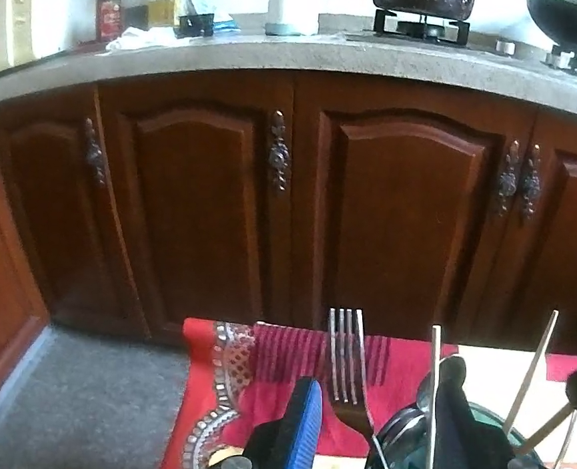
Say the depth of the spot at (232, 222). 80.6 centimetres
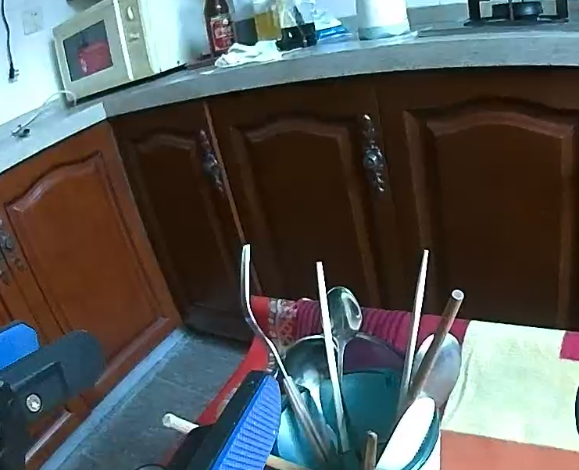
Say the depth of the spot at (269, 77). 87.1 centimetres
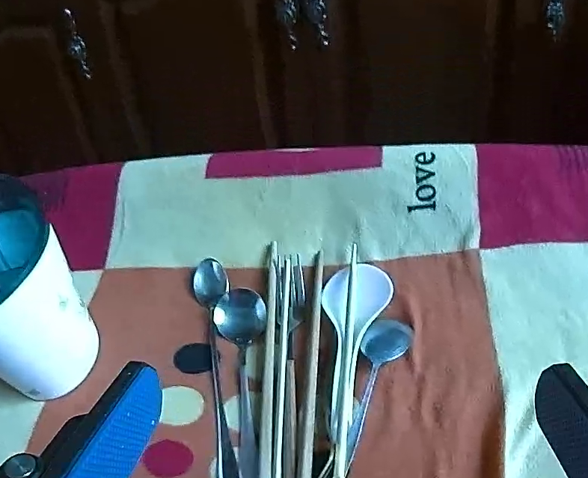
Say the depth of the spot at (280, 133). 84.0 centimetres
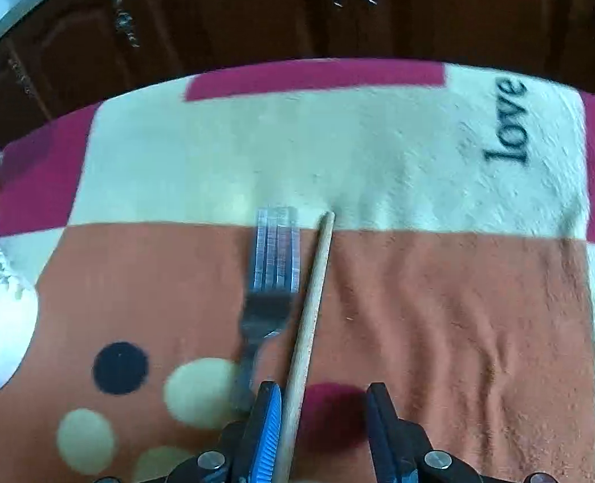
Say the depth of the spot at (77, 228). 22.7 centimetres
